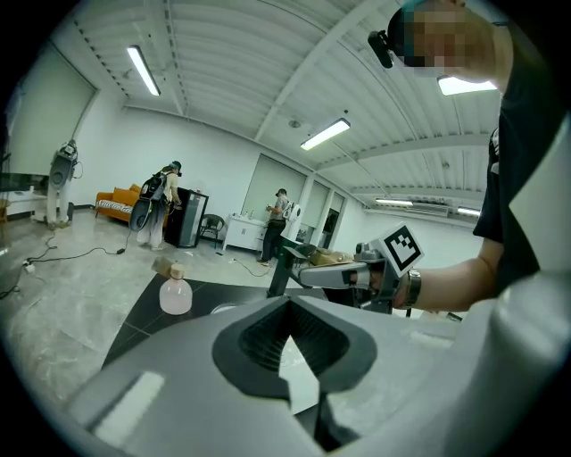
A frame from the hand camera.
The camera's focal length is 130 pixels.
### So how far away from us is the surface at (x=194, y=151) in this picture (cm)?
Maybe 250.0 centimeters.

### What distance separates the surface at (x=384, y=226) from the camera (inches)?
Maybe 168.7 inches.

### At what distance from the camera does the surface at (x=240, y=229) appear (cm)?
It's 281.5 centimeters away.

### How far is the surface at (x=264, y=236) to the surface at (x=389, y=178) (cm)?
Around 341.4 centimeters.

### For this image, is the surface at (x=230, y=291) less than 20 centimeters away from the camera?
No.

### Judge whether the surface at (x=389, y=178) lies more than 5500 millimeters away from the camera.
No.

